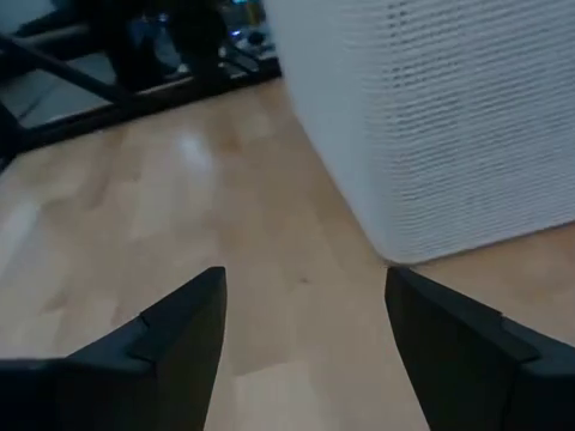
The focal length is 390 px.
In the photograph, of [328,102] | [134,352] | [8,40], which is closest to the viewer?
[134,352]

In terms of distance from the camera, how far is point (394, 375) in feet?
0.68

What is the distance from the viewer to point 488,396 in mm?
65

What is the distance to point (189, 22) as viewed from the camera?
0.61 m

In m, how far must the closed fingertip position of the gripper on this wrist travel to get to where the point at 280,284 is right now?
0.17

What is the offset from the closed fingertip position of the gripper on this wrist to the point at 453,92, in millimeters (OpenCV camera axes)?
(75, -79, 83)

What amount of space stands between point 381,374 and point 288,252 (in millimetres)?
123

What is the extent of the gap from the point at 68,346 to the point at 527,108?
0.33m

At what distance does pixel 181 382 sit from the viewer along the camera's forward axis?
0.226ft

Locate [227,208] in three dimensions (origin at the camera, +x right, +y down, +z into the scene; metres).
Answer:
(-0.059, -0.006, 0.377)

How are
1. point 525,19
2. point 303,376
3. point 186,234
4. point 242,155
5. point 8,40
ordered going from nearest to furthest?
point 525,19 → point 303,376 → point 186,234 → point 242,155 → point 8,40

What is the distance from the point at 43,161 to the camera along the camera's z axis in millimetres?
618

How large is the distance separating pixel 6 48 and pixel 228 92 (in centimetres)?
35.1

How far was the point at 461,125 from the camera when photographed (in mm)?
205

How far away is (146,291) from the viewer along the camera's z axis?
30.1 cm

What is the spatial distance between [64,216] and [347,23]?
0.40 meters

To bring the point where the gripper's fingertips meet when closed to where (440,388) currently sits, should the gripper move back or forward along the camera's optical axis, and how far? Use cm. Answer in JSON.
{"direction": "back", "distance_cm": 3.0}

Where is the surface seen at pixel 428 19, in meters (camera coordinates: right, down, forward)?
(0.060, -0.084, 0.170)

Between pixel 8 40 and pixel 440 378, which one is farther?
pixel 8 40

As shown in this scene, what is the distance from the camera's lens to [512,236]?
0.27 m

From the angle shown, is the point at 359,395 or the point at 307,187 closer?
the point at 359,395

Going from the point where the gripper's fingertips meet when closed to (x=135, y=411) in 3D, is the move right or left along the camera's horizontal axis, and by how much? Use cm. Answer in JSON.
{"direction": "left", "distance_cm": 2.7}

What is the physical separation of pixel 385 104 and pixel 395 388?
0.14m

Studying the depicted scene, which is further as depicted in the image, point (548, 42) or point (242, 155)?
point (242, 155)

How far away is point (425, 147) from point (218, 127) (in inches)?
16.05

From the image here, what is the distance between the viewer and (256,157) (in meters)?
0.46

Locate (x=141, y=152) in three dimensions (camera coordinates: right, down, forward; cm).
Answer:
(-20.9, -9.0, 55.0)
